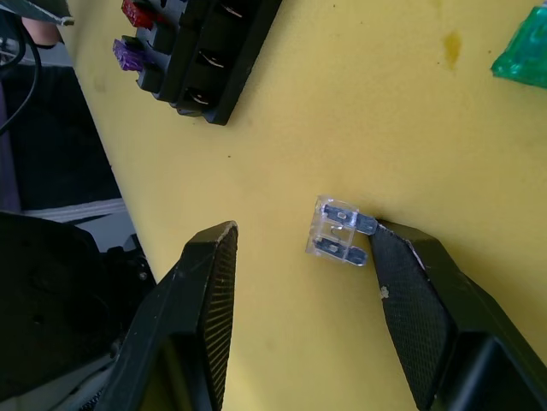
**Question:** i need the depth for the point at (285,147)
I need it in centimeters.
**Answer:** 11.8 centimeters.

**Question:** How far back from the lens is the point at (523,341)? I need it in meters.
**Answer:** 0.060 meters.

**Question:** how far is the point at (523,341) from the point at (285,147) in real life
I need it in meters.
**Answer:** 0.084 meters.

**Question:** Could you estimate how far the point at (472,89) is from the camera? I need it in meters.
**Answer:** 0.077 meters.

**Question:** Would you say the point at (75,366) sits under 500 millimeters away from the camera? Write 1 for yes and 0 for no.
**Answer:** 1

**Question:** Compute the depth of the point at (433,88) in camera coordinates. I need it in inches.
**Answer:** 3.3 inches.

